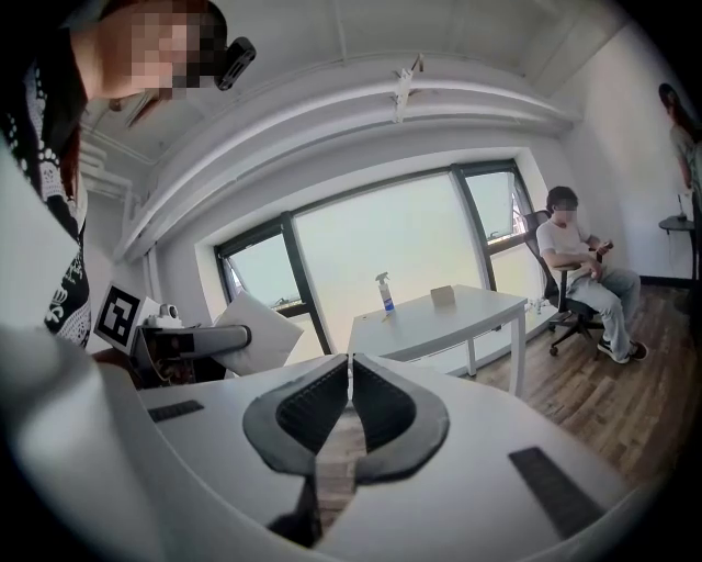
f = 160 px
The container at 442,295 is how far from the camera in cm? 82
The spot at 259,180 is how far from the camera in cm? 115
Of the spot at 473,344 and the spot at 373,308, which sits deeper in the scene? spot at 373,308
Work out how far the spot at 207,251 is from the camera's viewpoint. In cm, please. 138
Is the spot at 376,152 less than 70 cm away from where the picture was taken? no
